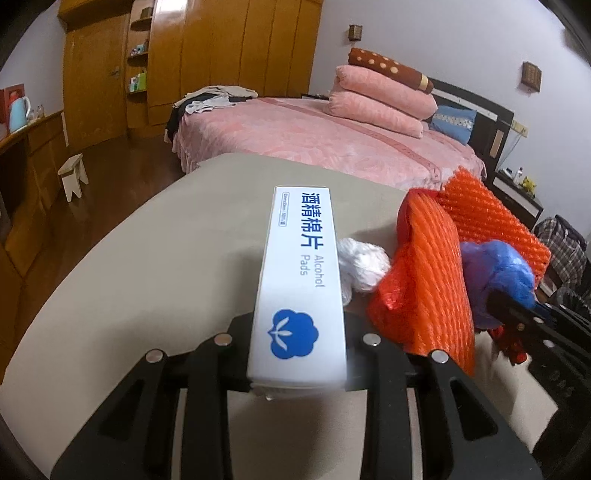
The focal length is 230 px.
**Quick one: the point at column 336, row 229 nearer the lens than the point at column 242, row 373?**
No

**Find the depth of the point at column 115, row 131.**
2147 millimeters

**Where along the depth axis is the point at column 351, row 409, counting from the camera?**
109 millimeters

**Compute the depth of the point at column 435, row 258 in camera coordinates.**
132 millimeters

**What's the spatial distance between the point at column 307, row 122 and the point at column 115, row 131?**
2958 millimeters

